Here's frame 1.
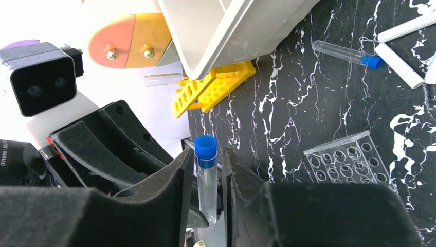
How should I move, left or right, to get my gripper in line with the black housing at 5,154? left
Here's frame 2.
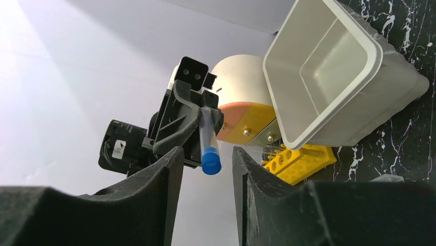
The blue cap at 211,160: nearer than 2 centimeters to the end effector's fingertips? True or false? true
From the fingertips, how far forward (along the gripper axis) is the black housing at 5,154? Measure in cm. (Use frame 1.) ~2.1 centimeters
